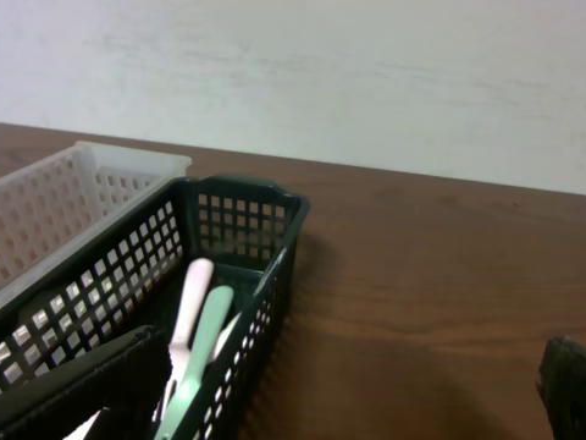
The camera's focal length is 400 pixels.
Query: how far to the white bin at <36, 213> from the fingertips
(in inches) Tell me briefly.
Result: Estimated at 15.4 in.
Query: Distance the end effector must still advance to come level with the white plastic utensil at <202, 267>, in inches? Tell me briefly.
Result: Around 10.0 in to go.
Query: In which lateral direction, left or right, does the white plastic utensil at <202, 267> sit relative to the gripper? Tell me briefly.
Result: Left for the white plastic utensil at <202, 267>.
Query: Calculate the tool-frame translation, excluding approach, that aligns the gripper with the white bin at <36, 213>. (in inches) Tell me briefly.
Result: Move the gripper 11.4 in left and 2.9 in down.
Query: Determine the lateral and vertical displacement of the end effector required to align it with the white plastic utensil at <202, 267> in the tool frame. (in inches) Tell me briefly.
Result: Go 5.7 in left and 5.1 in down.
